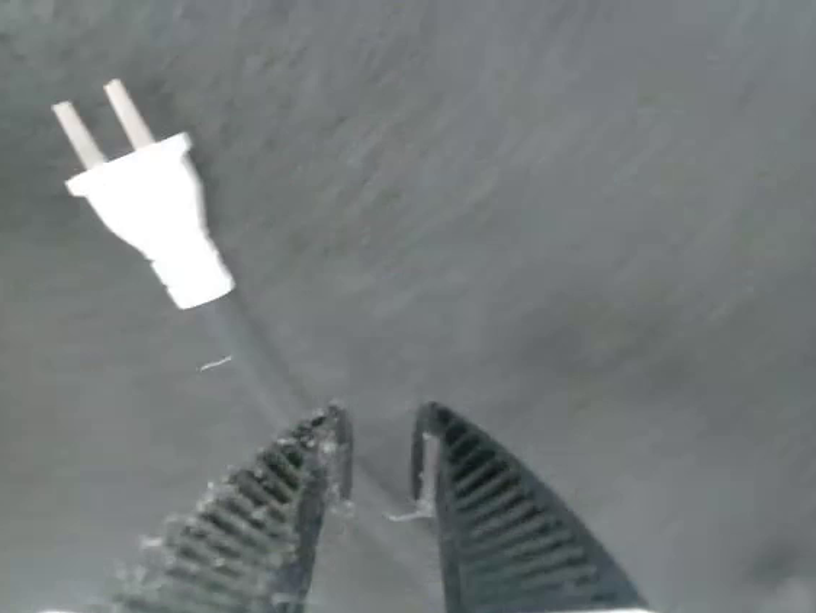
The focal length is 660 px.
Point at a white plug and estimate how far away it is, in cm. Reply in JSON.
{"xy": [145, 195], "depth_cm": 15.2}
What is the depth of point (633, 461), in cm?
18.7
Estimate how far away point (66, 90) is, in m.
0.15
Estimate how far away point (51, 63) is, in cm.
14.3
